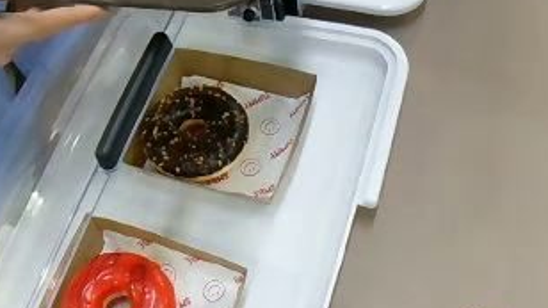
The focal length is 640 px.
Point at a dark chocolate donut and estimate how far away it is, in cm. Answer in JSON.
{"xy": [193, 134], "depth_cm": 55.5}
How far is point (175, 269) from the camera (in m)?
0.506
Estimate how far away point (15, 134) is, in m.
0.574
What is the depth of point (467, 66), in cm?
58.8
